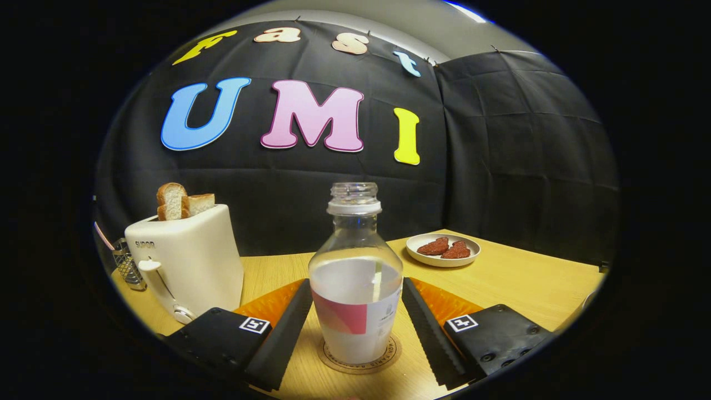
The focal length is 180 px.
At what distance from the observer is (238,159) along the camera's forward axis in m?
0.39

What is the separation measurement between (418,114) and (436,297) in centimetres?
94.1

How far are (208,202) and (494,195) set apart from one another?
1.13 meters

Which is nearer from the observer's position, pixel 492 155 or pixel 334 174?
pixel 334 174

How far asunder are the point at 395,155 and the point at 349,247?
0.68 m

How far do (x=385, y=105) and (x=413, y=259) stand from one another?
0.68 meters

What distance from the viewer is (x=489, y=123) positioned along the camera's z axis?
732 millimetres

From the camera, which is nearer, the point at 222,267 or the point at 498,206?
the point at 222,267

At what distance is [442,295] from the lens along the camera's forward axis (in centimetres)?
10.3

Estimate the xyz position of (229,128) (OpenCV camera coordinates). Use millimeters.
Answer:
(-358, -247, 353)

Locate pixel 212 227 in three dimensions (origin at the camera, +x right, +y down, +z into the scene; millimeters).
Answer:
(-177, 27, 163)

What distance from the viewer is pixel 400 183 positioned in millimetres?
739

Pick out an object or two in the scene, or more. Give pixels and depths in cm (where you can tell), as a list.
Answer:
- white plate (442, 250): 43.7 cm
- wooden table (527, 278)
- round wooden coaster (360, 368)
- white toaster (188, 261)
- small metal rack (128, 264)

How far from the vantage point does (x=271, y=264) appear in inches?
14.25

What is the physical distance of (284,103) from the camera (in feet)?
1.40

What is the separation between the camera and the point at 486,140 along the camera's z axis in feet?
2.54

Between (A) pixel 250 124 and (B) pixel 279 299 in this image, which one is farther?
(A) pixel 250 124

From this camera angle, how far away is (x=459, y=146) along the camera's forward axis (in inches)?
35.94
